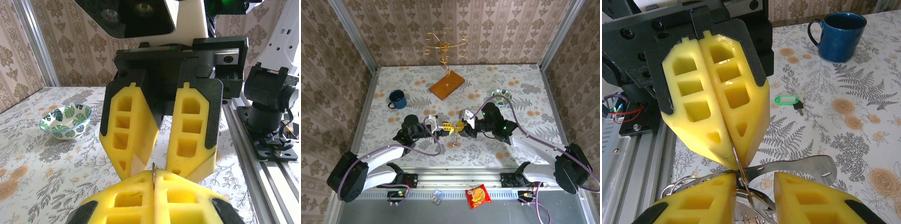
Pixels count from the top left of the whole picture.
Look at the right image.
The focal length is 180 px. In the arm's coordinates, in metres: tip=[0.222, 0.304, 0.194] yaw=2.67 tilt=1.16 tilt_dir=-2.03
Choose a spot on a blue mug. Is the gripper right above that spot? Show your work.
Blue mug: at (840, 32)
Spot straight below the gripper: (755, 181)
Error right in the image: about 0.184 m
Error up in the image: about 0.335 m
Image right, in the arm's axes = (cos(yaw), sin(yaw)) = (cos(2.67), sin(2.67)) = (-0.891, 0.454)
Image up, in the arm's axes = (-sin(yaw), cos(yaw)) = (-0.454, -0.891)
Move = error right * image right + error up * image up = 0.184 * (-0.891, 0.454) + 0.335 * (-0.454, -0.891) = (-0.316, -0.215) m
Target = tip + move = (0.222, 0.304) + (-0.316, -0.215) = (-0.094, 0.089) m
Distance to move = sqrt((-0.316)^2 + (-0.215)^2) = 0.382 m
Lined up (within 0.02 m)? 0.382 >= 0.02, so no
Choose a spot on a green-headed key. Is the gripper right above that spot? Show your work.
Green-headed key: at (786, 100)
Spot straight below the gripper: (755, 181)
Error right in the image: about 0.063 m
Error up in the image: about 0.224 m
Image right, in the arm's axes = (cos(yaw), sin(yaw)) = (cos(2.67), sin(2.67)) = (-0.891, 0.454)
Image up, in the arm's axes = (-sin(yaw), cos(yaw)) = (-0.454, -0.891)
Move = error right * image right + error up * image up = 0.063 * (-0.891, 0.454) + 0.224 * (-0.454, -0.891) = (-0.158, -0.171) m
Target = tip + move = (0.222, 0.304) + (-0.158, -0.171) = (0.064, 0.133) m
Distance to move = sqrt((-0.158)^2 + (-0.171)^2) = 0.233 m
Lined up (within 0.02 m)? 0.233 >= 0.02, so no
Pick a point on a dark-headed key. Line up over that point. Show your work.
Dark-headed key: at (799, 108)
Spot straight below the gripper: (755, 181)
Error right in the image: about 0.085 m
Error up in the image: about 0.204 m
Image right, in the arm's axes = (cos(yaw), sin(yaw)) = (cos(2.67), sin(2.67)) = (-0.891, 0.454)
Image up, in the arm's axes = (-sin(yaw), cos(yaw)) = (-0.454, -0.891)
Move = error right * image right + error up * image up = 0.085 * (-0.891, 0.454) + 0.204 * (-0.454, -0.891) = (-0.168, -0.143) m
Target = tip + move = (0.222, 0.304) + (-0.168, -0.143) = (0.054, 0.161) m
Distance to move = sqrt((-0.168)^2 + (-0.143)^2) = 0.221 m
Lined up to begin with (within 0.02 m)? 0.221 >= 0.02, so no
